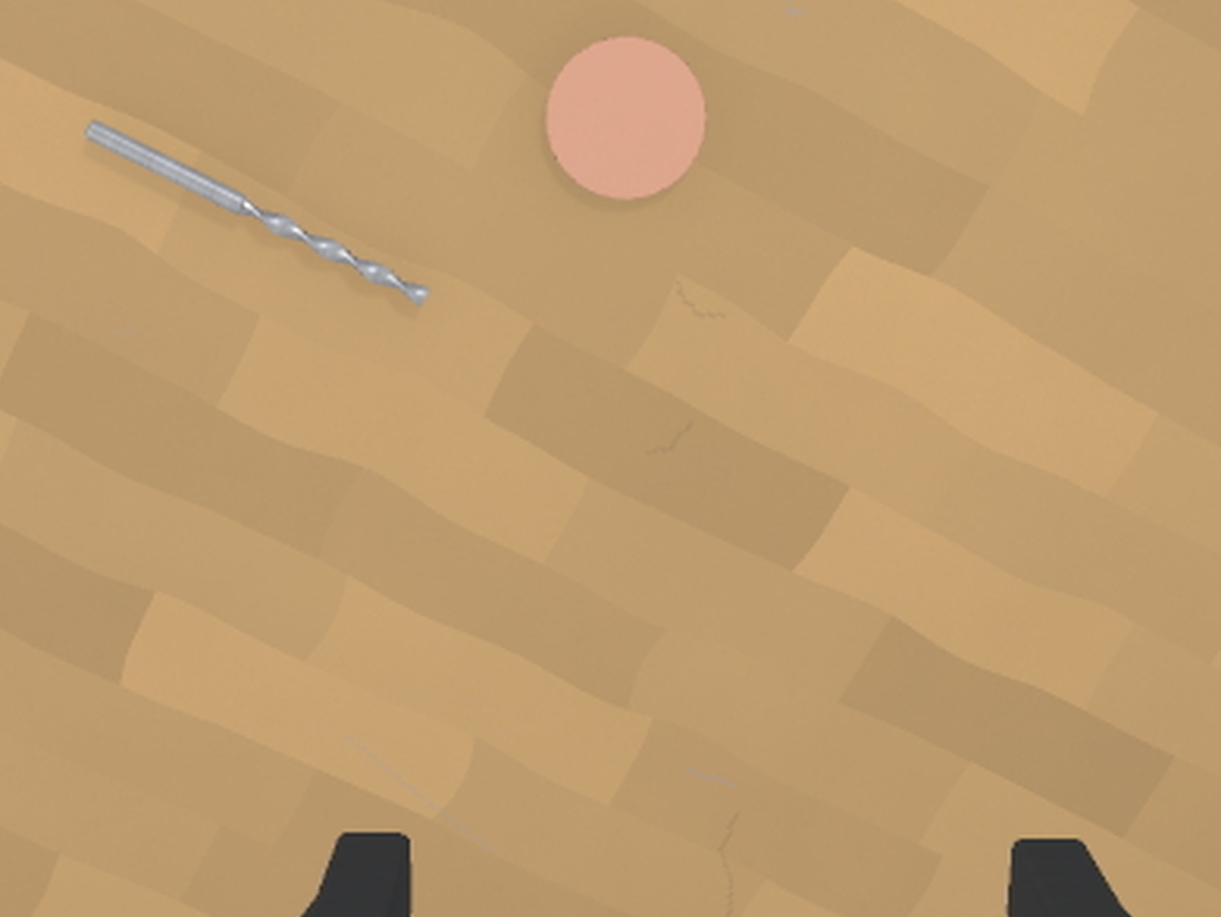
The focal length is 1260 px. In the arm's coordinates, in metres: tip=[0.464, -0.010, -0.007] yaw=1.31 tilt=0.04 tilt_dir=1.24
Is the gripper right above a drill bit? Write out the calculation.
Drill bit: pixel (242, 204)
Going straight down, the gripper lands at: (659, 583)
Gap right in the image ≈ -0.063 m
Gap up in the image ≈ 0.062 m
Image right, in the arm's axes = (cos(yaw), sin(yaw)) = (cos(1.31), sin(1.31)) = (0.258, 0.966)
Image up, in the arm's axes = (-sin(yaw), cos(yaw)) = (-0.966, 0.258)
Move = gap right * image right + gap up * image up = -0.063 * (0.258, 0.966) + 0.062 * (-0.966, 0.258) = (-0.076, -0.045) m
Target = tip + move = (0.464, -0.010) + (-0.076, -0.045) = (0.388, -0.055) m
Distance to move = sqrt((-0.076)^2 + (-0.045)^2) = 0.088 m
Lined up (within 0.02 m)? 0.088 >= 0.02, so no
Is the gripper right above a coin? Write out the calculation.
Coin: pixel (624, 117)
Going straight down, the gripper lands at: (659, 583)
Gap right in the image ≈ -0.007 m
Gap up in the image ≈ 0.075 m
Image right, in the arm's axes = (cos(yaw), sin(yaw)) = (cos(1.31), sin(1.31)) = (0.258, 0.966)
Image up, in the arm's axes = (-sin(yaw), cos(yaw)) = (-0.966, 0.258)
Move = gap right * image right + gap up * image up = -0.007 * (0.258, 0.966) + 0.075 * (-0.966, 0.258) = (-0.074, 0.013) m
Target = tip + move = (0.464, -0.010) + (-0.074, 0.013) = (0.390, 0.003) m
Distance to move = sqrt((-0.074)^2 + 0.013^2) = 0.075 m
Lined up (within 0.02 m)? 0.075 >= 0.02, so no
